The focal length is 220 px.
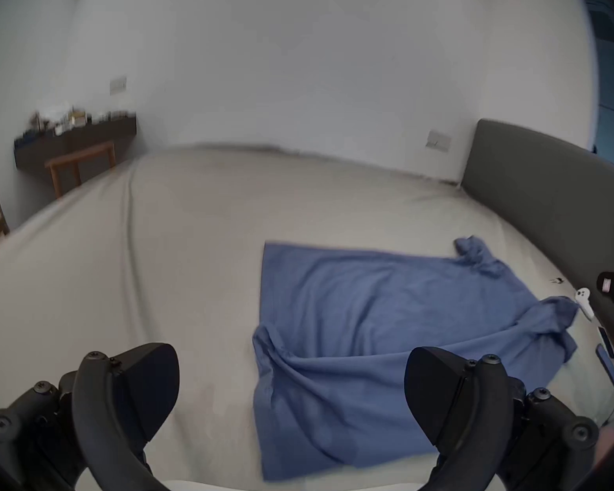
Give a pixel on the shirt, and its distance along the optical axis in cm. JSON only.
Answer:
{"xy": [365, 324], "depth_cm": 29.8}

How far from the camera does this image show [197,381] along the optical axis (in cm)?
19.8

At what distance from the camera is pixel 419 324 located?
1.000 feet

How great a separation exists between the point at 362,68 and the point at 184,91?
1056 mm

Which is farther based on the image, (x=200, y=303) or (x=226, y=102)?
(x=226, y=102)

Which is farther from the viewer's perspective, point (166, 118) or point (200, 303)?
point (166, 118)

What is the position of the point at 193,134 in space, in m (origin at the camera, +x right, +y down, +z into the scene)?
(-0.703, -0.693, 1.167)

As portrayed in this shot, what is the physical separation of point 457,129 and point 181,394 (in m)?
1.708

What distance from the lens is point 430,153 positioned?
1219mm

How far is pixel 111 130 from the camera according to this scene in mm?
875

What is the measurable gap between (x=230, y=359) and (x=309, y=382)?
0.094 metres

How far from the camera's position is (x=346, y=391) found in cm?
21.1

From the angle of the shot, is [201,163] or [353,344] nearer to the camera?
[353,344]

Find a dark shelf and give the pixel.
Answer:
(76,140)

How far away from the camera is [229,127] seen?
115.4 cm

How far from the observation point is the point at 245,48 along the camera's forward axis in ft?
2.927

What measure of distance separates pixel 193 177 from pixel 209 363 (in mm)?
688

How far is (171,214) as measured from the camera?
477mm

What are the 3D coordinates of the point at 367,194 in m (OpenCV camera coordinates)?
(0.221, -0.185, 0.780)
